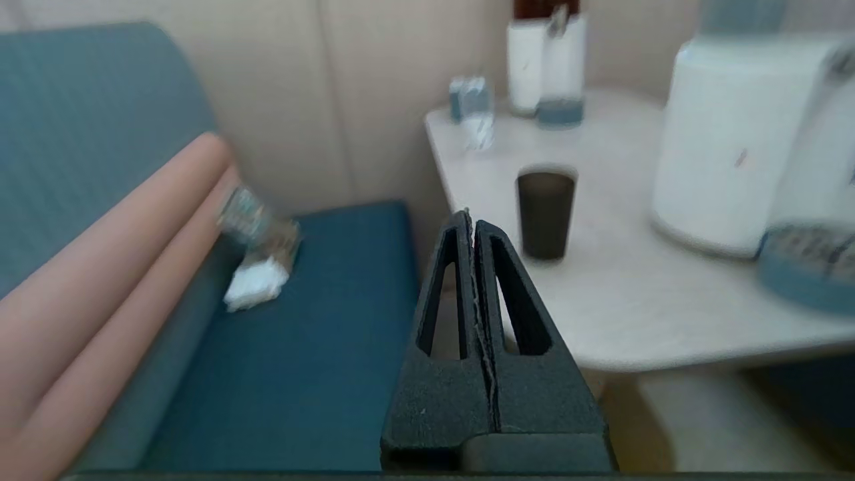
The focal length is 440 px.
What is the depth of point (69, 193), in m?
0.781
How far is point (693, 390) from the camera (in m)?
1.242
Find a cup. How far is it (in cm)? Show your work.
Pixel: (545, 213)
Endpoints: (546, 164), (546, 260)
Size in pixels = 260 − 164 = 96 px
Actual size ≈ 12.9 cm
Depth = focal length × actual size / size in pixels = 440 × 12.9 / 96 = 59.1 cm
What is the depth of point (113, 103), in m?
0.933
